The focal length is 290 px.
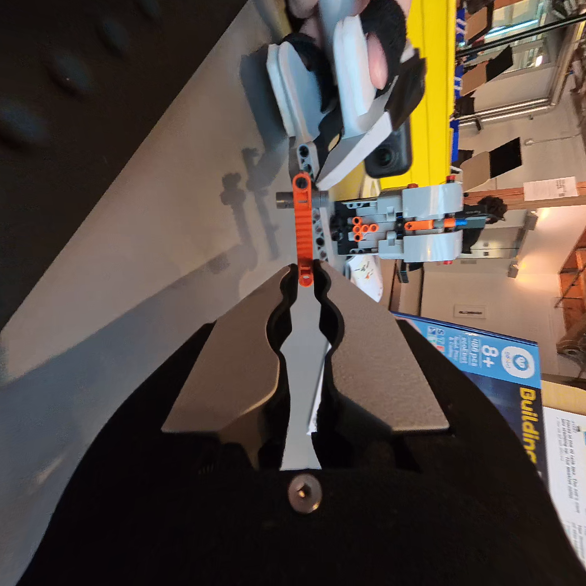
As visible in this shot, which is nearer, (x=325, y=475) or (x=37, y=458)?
(x=325, y=475)

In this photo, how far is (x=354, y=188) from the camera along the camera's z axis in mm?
354

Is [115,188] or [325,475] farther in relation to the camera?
[115,188]

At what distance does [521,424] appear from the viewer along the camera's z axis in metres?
0.353

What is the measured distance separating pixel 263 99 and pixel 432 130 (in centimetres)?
28.5

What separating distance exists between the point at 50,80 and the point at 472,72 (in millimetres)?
3947

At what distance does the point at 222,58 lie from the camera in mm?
155

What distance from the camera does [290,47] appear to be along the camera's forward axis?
0.152 meters

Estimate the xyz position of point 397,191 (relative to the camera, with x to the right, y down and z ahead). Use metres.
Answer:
(0.098, -0.093, 0.259)

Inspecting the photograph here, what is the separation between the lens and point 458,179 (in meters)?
2.431

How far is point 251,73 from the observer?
6.91 inches

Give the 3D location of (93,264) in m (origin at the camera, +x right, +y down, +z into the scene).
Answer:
(-0.069, -0.010, 0.106)

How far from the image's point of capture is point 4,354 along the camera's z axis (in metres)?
0.087

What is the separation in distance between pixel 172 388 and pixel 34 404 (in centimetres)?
5.2

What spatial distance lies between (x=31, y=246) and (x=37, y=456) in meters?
0.066

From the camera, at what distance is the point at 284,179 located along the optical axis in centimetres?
21.2
